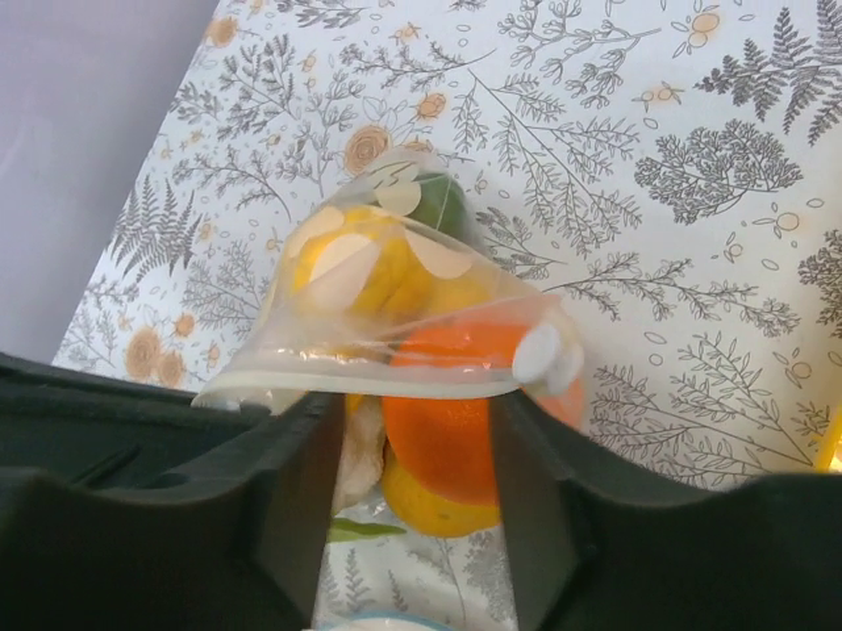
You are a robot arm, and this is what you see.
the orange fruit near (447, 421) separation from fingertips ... 1.8 centimeters
